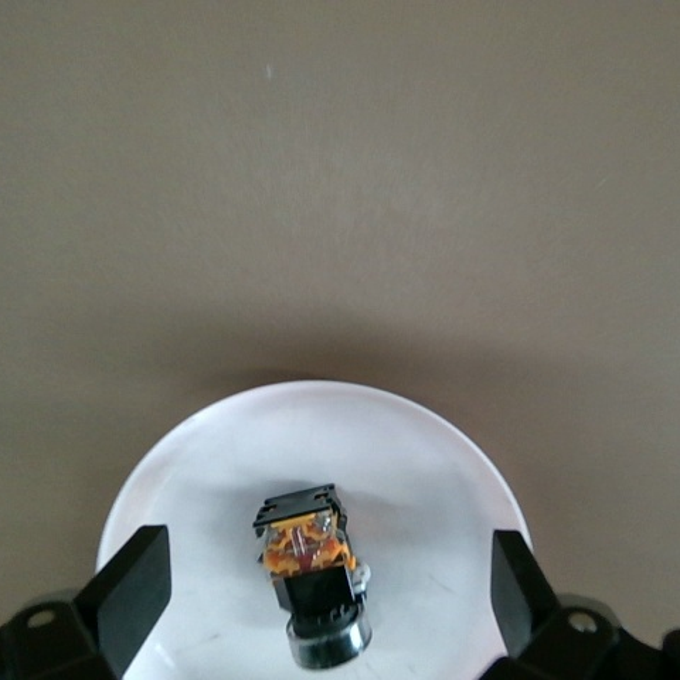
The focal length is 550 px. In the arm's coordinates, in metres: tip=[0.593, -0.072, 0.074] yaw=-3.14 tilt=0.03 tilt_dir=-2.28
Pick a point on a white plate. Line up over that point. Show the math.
White plate: at (422, 495)
Where the gripper would land: (341, 464)
Offset right in the picture: about 0.036 m
Offset up in the picture: about -0.014 m
Picture right, in the arm's axes = (cos(yaw), sin(yaw)) = (cos(-3.14), sin(-3.14)) = (-1.000, -0.002)
Picture up, in the arm's axes = (-sin(yaw), cos(yaw)) = (0.002, -1.000)
Move = offset right * picture right + offset up * picture up = 0.036 * (-1.000, -0.002) + (-0.014) * (0.002, -1.000) = (-0.036, 0.014) m
Goal = tip + move = (0.593, -0.072) + (-0.036, 0.014) = (0.557, -0.058) m
Distance to move = sqrt((-0.036)^2 + 0.014^2) = 0.039 m
Lined up before the move (within 0.02 m)? 0.039 >= 0.02, so no
